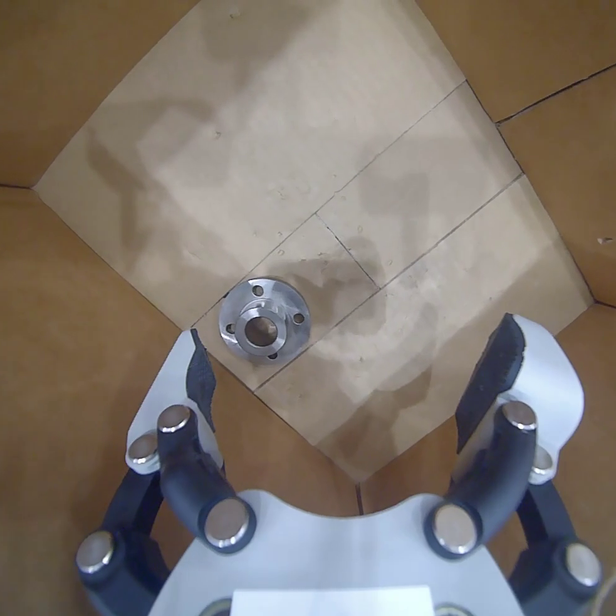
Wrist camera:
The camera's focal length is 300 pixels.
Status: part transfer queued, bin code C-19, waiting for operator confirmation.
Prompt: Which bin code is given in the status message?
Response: The bin code is C-19.

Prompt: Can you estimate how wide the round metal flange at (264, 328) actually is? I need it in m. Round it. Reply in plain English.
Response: Width-wise, the round metal flange at (264, 328) comes in at 0.06 m.

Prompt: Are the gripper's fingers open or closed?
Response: The gripper's fingers are open.

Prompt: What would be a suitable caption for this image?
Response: A robotic gripper hovers over a lone metal flange in a brown box.

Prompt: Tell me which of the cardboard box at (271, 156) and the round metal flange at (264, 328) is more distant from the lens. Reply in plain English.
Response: Comparing the round metal flange at (264, 328) and the cardboard box at (271, 156), the more distant object is the round metal flange.

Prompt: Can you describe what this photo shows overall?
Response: The view looks down into a brown box-like container with a shiny, round metal part lying on its bottom. A gripper with white and black parts reaches in from the lower edge, and soft shadows fall across the bottom surface.

